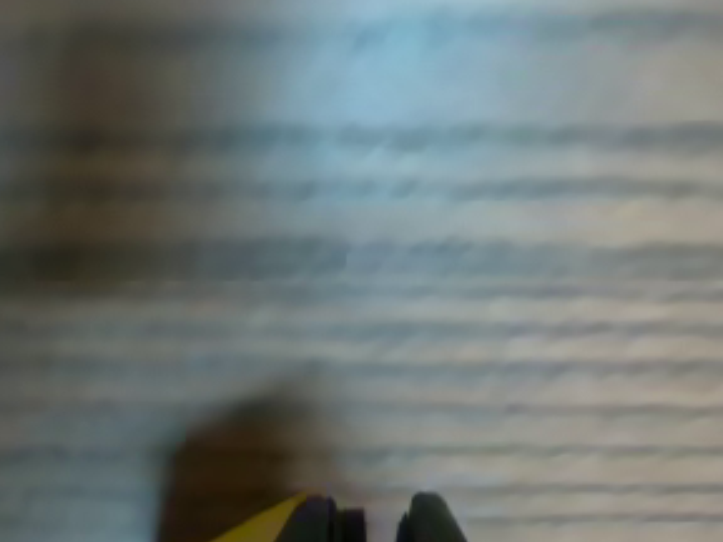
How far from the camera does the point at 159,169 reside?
12.2 centimetres

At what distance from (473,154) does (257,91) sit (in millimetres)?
36

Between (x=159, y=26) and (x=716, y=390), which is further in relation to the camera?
(x=716, y=390)

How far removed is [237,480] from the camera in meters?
0.133

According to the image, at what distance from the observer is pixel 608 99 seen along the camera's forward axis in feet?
0.439

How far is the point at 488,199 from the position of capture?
0.436 ft

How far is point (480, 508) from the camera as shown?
14.3 centimetres

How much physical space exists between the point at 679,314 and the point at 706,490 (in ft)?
0.115

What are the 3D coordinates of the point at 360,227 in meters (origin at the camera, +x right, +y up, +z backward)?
(0.000, 0.007, -0.130)

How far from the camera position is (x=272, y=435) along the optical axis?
133 millimetres

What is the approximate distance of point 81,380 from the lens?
125 millimetres

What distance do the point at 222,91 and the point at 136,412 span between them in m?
0.052

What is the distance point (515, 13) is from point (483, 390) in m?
0.062

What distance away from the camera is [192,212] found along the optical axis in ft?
0.406

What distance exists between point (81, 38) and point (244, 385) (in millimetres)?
58

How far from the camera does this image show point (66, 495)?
0.128m

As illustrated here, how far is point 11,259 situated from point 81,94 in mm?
27

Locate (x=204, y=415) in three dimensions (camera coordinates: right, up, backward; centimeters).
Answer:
(-2.5, -2.3, -13.0)

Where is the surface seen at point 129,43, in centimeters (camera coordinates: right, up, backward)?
(-3.4, 3.3, -11.8)

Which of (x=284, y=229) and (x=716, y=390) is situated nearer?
(x=284, y=229)
